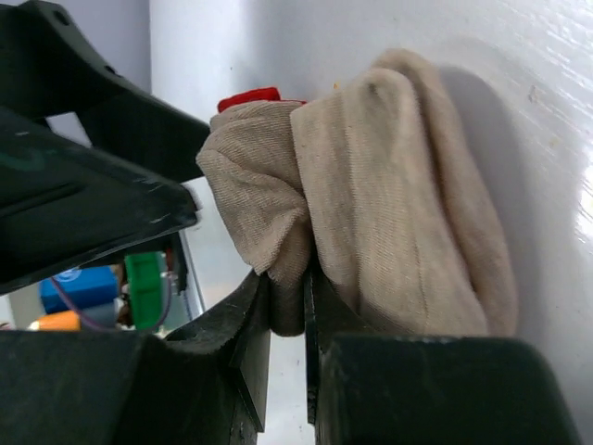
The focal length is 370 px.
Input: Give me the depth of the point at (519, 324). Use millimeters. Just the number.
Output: 78
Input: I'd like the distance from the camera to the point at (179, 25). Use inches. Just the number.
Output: 13.8
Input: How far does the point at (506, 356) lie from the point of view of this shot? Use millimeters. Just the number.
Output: 32
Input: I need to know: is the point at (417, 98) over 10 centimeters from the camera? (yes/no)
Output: no
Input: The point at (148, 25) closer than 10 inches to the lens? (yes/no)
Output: no
